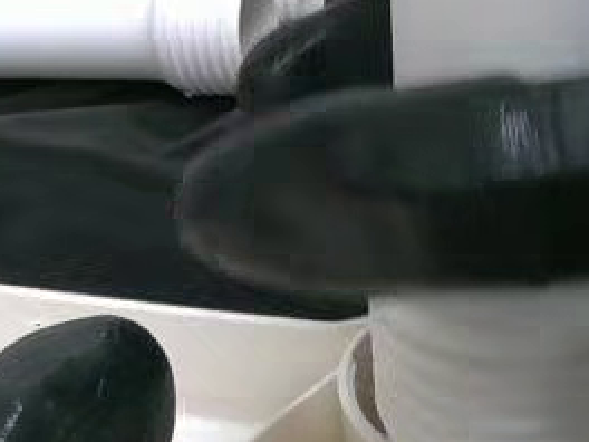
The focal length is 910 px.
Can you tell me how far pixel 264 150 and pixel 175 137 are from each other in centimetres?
22.9

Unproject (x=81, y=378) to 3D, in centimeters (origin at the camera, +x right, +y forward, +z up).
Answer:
(-1.9, 8.2, -1.4)

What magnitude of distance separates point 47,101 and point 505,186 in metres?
0.310

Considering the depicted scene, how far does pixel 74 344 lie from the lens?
3.52 inches

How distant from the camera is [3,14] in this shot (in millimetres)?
383

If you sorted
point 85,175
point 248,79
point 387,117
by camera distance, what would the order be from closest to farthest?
1. point 387,117
2. point 248,79
3. point 85,175

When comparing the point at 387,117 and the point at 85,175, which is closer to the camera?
the point at 387,117

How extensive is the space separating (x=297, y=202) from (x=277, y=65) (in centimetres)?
4.8

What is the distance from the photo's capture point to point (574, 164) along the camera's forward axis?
89 mm

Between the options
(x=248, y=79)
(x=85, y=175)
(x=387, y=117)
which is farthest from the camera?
(x=85, y=175)

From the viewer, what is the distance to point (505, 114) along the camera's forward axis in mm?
91

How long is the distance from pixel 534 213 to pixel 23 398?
2.02 inches

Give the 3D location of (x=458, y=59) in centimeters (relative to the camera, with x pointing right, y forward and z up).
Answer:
(1.9, 10.7, 1.9)

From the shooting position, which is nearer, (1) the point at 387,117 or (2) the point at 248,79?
(1) the point at 387,117

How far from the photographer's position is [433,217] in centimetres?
9.2

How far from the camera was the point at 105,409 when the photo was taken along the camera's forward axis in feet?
0.269

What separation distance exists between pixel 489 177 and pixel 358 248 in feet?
0.055

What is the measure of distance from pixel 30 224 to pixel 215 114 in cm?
8.1

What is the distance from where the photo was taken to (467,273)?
95mm

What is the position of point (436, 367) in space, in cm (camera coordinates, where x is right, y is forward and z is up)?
(2.2, 13.8, -2.3)

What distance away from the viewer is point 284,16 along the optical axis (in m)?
0.359

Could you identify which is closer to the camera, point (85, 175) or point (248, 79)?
point (248, 79)

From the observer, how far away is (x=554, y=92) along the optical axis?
91 mm
